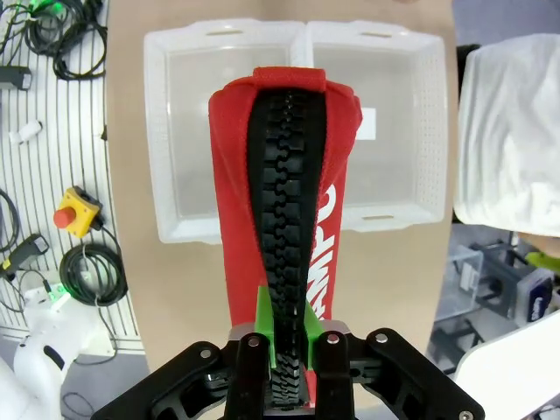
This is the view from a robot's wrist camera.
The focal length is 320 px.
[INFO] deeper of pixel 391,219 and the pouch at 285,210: pixel 391,219
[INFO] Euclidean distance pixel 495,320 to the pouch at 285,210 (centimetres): 236.4
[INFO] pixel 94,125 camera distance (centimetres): 55.0
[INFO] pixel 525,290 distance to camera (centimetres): 116.3
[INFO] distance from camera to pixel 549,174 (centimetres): 37.2
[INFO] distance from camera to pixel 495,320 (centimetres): 176.9
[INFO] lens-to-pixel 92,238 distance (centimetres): 60.1
